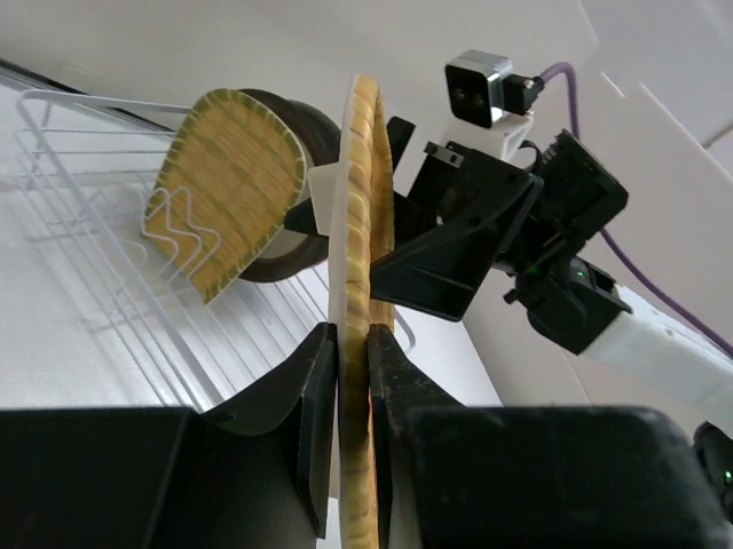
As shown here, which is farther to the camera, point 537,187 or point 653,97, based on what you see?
point 653,97

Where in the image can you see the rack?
(69, 173)

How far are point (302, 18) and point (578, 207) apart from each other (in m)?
0.494

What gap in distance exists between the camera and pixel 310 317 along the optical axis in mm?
661

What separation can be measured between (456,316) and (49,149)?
1.364 feet

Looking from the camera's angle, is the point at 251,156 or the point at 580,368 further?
the point at 580,368

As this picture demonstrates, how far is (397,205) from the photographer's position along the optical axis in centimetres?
32.8

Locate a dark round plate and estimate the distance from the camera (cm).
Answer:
[310, 127], 46.0 cm

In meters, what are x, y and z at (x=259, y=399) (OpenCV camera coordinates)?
(-0.020, 0.022, 0.082)

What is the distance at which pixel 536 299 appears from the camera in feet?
1.148

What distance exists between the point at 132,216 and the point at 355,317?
0.504 m

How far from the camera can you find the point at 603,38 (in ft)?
2.906

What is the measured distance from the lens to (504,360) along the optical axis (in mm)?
970

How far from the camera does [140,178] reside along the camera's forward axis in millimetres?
579

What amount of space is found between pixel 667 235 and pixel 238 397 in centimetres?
89.8

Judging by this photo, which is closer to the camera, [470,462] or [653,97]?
[470,462]

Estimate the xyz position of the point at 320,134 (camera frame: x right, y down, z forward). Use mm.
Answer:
(-52, -153, 467)

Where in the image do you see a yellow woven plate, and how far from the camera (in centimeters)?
(225, 189), 49.3 centimeters

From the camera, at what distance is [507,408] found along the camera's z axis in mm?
34

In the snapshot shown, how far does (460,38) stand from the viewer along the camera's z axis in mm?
731
